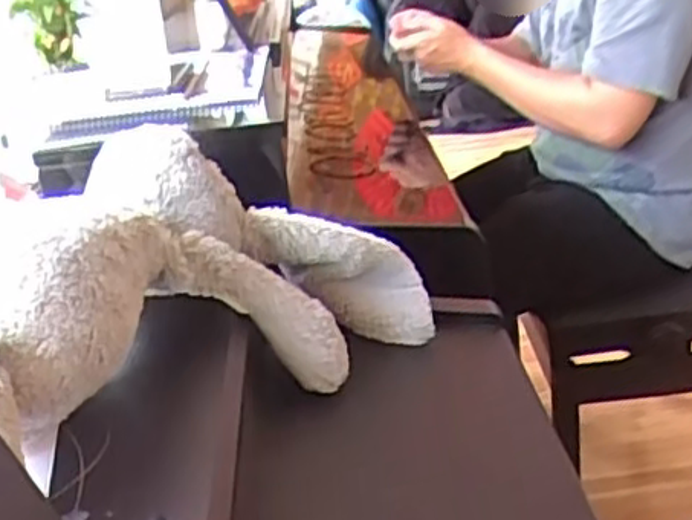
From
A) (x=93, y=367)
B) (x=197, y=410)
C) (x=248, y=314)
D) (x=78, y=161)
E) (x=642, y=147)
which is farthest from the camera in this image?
(x=642, y=147)

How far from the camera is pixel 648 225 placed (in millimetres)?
1290

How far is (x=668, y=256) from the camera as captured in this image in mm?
1294

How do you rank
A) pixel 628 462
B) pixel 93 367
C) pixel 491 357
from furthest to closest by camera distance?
pixel 628 462, pixel 491 357, pixel 93 367

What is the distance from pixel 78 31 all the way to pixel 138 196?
96.5cm

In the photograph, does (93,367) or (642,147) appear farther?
(642,147)

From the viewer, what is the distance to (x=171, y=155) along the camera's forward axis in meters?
0.609

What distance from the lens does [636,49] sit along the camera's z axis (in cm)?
114.0

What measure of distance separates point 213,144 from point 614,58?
0.617m

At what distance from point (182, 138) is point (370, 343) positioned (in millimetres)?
209

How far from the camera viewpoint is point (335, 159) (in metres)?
1.270

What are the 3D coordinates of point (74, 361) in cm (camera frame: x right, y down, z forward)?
(-13.4, 5.0, 43.7)

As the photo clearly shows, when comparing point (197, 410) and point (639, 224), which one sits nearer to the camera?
point (197, 410)

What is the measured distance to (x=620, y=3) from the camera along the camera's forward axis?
45.51 inches

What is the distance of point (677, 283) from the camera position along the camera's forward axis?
4.243 ft

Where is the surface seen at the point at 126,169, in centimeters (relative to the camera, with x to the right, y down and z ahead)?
(-14.3, -5.9, 57.5)

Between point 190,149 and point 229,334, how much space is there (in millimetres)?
139

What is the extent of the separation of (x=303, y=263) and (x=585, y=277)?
725 mm

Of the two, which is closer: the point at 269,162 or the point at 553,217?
the point at 269,162

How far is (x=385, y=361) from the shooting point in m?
0.663

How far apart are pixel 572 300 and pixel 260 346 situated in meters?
0.784

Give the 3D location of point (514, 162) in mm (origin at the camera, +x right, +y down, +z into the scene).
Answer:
(290, -167, 1521)

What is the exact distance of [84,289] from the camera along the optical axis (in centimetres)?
45.4
